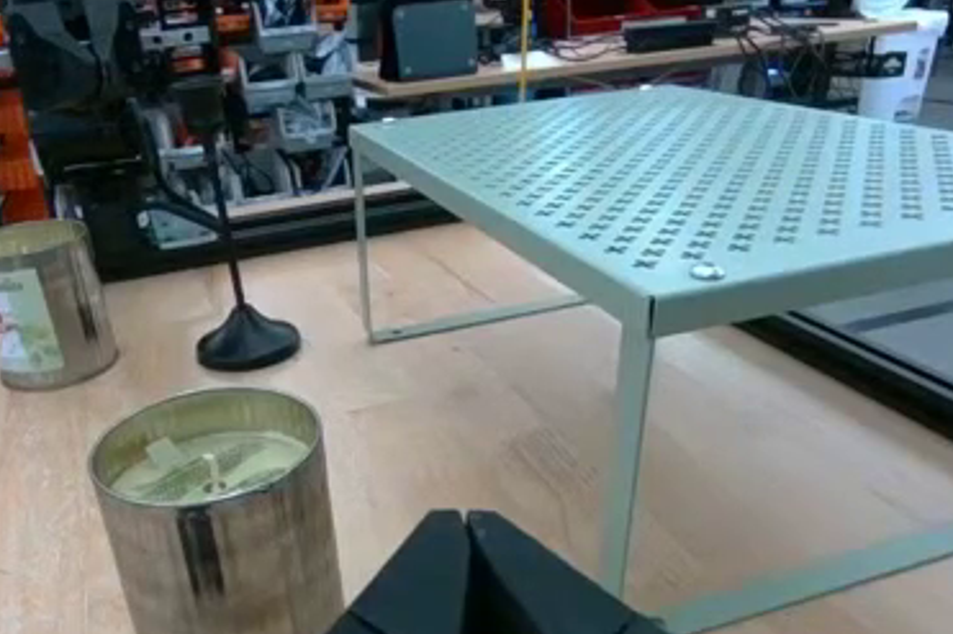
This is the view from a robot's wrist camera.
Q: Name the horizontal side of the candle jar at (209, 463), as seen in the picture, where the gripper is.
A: right
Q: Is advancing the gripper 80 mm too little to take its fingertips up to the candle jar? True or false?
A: true
